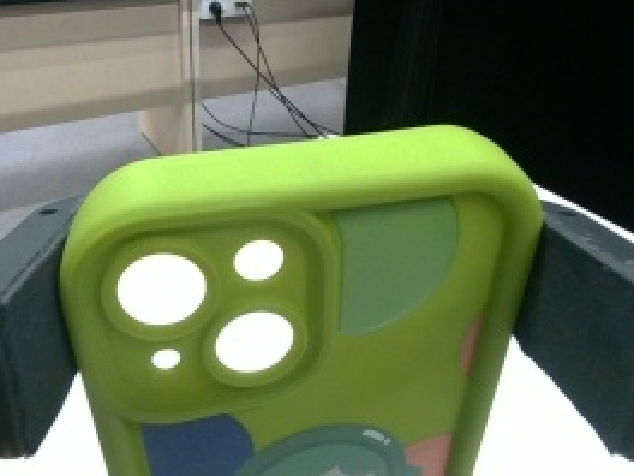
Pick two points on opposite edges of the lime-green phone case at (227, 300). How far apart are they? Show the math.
Actual size ≈ 7.5 cm
Opposite edges: (63, 300), (517, 300)
Apparent size = 517 − 63 = 454 px
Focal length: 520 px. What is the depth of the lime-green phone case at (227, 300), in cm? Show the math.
Distance = focal length × actual size ÷ apparent size = 520 × 7.5 ÷ 454 = 8.6 cm
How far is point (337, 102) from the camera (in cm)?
254.5
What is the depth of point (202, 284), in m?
0.080
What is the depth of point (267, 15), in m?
1.691
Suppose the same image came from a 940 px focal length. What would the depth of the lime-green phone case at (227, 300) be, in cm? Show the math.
Distance = focal length × actual size ÷ apparent size = 940 × 7.5 ÷ 454 = 15.5 cm
